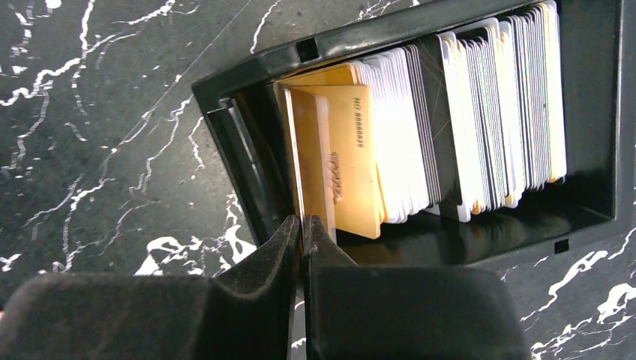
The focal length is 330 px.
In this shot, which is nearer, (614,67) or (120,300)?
(120,300)

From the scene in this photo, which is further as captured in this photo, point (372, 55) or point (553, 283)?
point (553, 283)

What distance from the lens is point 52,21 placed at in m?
0.169

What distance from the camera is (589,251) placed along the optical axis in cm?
24.9

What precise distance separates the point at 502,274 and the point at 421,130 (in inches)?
6.37

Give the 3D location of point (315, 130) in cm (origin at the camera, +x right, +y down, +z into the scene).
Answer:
(-0.2, -2.6, 15.8)

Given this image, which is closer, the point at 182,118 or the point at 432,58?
the point at 432,58

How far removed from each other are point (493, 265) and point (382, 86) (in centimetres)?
9.7

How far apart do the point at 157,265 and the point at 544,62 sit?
25.0cm

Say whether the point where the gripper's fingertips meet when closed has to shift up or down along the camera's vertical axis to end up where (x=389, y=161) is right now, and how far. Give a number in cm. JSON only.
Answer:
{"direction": "up", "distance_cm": 2.8}

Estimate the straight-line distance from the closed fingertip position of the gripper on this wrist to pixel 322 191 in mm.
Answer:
25

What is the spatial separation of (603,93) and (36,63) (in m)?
0.278

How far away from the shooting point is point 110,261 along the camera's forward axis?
0.215 meters

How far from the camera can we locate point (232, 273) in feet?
0.256

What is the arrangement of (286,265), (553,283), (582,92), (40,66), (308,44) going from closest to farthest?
(286,265), (308,44), (582,92), (40,66), (553,283)

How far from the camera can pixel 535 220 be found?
0.161 metres

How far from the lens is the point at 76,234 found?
0.207 m

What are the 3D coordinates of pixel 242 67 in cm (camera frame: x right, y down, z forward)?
(-2.9, -4.4, 12.2)

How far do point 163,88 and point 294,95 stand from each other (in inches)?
3.33

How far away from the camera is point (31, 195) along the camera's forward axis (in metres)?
0.197

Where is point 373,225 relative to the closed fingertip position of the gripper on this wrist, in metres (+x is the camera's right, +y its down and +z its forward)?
(0.036, 0.004, 0.014)

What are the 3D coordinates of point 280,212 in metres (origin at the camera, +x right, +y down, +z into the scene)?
(-0.019, 0.015, 0.168)

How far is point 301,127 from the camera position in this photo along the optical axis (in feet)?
0.516

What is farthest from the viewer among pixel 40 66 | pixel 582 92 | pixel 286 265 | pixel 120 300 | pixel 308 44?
pixel 40 66

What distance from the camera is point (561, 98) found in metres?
0.152

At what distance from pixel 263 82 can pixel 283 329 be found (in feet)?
0.285

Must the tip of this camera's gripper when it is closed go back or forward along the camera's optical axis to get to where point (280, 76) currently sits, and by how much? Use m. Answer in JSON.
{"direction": "back", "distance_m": 0.032}
